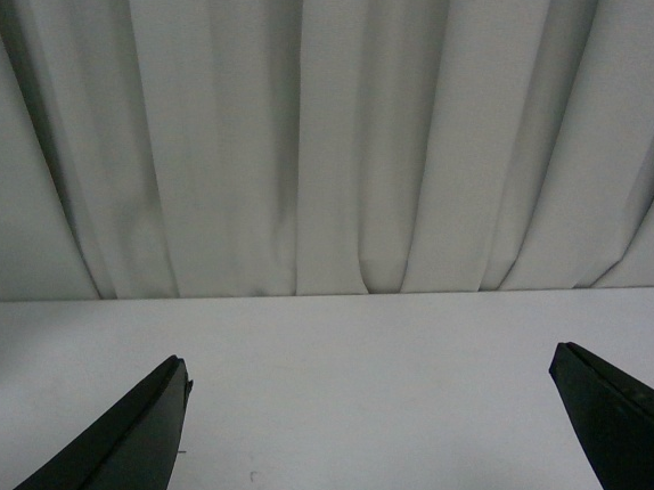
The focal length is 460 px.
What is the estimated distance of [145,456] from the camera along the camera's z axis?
0.265 feet

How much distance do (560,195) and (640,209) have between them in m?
0.101

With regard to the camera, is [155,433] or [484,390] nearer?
[155,433]

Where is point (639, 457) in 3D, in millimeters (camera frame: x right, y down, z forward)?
(51, 35, 74)

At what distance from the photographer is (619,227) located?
0.497m

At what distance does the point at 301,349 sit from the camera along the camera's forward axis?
18.64 inches

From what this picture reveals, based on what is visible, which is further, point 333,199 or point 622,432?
point 333,199

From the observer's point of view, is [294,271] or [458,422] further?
[294,271]

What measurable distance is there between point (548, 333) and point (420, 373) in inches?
6.34

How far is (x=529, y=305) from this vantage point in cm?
53.8

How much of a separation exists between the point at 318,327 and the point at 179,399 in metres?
0.412

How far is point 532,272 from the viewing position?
538mm

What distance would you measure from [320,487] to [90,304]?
1.172ft

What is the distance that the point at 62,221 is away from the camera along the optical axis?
47.1cm

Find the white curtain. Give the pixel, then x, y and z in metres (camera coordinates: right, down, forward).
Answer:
(292, 149), at (-0.034, -0.093, 0.445)

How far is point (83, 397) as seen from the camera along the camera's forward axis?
1.354ft

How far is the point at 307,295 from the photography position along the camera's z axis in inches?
21.66

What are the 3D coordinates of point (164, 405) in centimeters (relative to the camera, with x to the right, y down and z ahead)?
(-3.2, 3.2, 8.8)
